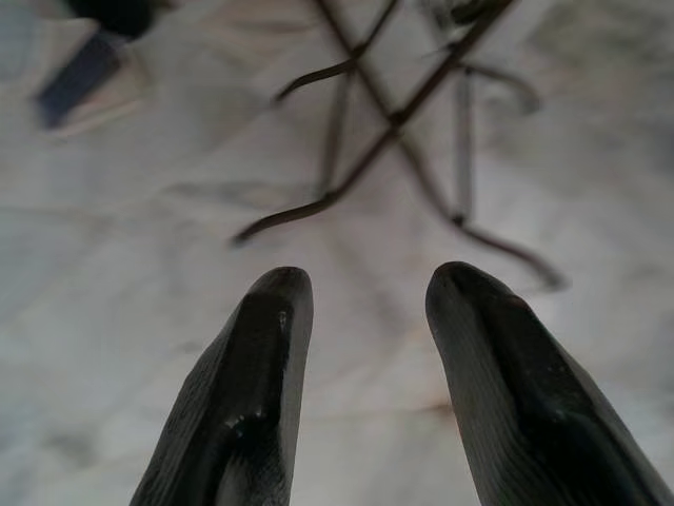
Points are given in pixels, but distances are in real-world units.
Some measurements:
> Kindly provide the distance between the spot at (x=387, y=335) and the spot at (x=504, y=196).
About 0.383 metres
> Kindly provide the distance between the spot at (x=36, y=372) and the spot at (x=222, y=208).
About 0.476 metres
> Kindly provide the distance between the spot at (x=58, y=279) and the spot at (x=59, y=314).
About 0.077 metres
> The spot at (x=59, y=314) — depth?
About 0.858 metres
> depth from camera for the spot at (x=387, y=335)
About 0.796 metres
